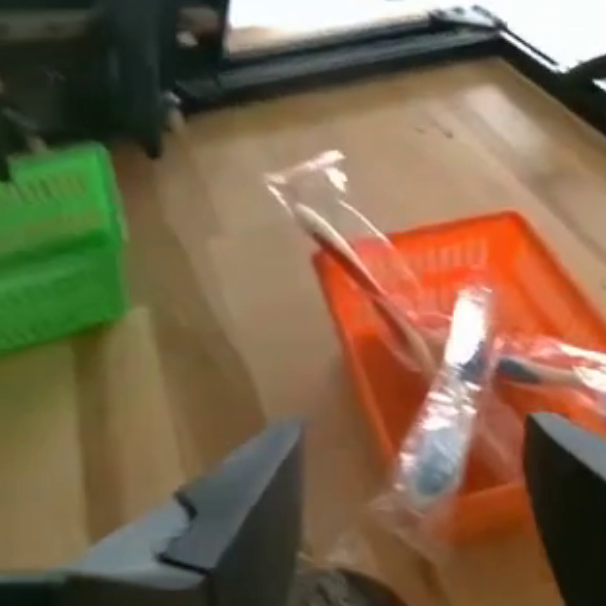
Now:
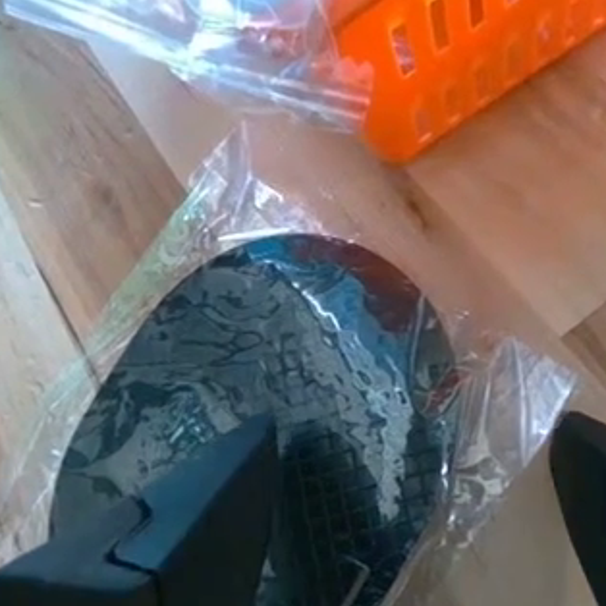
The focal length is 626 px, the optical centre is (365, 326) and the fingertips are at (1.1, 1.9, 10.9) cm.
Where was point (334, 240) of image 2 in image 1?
[377, 579]
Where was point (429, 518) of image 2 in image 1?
out of view
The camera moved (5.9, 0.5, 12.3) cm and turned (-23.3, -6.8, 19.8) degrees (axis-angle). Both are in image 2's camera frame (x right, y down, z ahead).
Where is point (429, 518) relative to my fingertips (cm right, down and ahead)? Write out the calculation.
Match in image 1: out of view, so can't triangulate
Depth by eye: about 10.2 cm
Right of the camera = (x - centre x) * depth / focal length = (429 - 365) * 10.2 / 626 = 1.0 cm
Down from the camera = (y - centre y) * depth / focal length = (518 - 326) * 10.2 / 626 = 3.1 cm
From the fingertips = (right, down, depth) - fingertips = (1.0, 3.1, 10.2) - (1.1, 1.9, 10.9) = (-0.1, 1.2, -0.7) cm
Would the fingertips close on that exact spot? yes
